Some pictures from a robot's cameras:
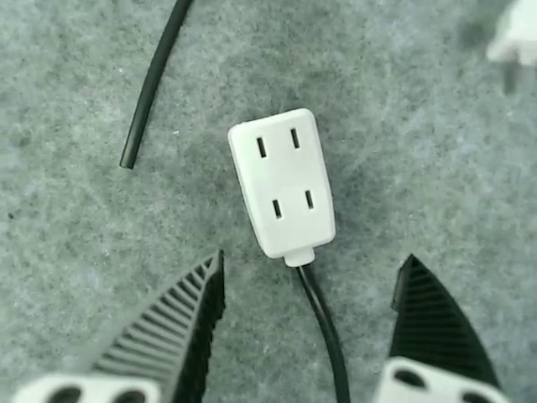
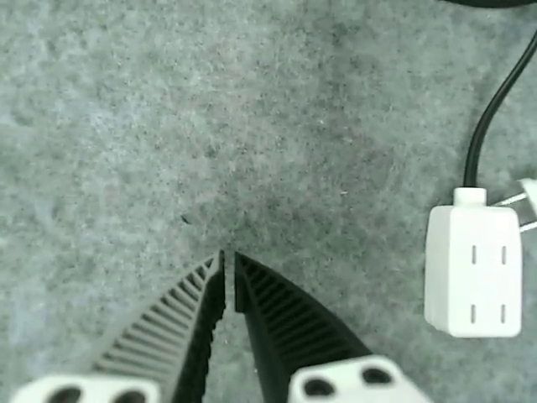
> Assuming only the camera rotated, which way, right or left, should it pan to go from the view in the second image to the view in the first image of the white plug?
right
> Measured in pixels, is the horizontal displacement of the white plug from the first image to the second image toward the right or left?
right
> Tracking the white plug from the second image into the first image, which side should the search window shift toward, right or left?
left
